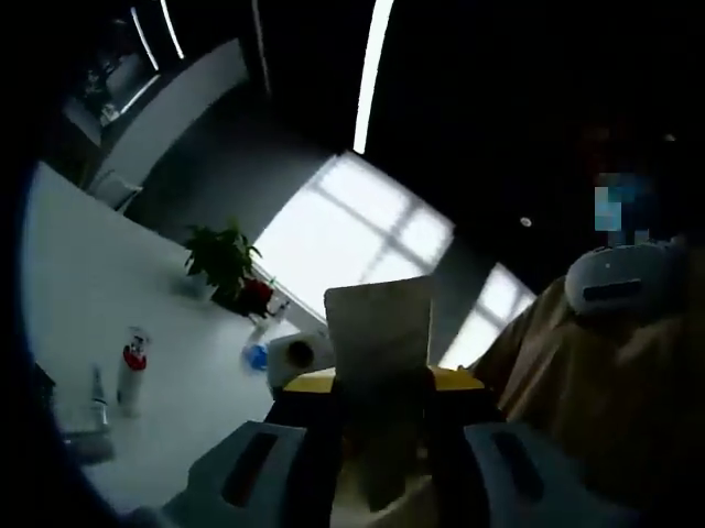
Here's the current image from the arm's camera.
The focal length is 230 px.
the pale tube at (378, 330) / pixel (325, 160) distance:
9 feet.
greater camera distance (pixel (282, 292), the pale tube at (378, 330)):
Pixel (282, 292).
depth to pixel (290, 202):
8 feet.
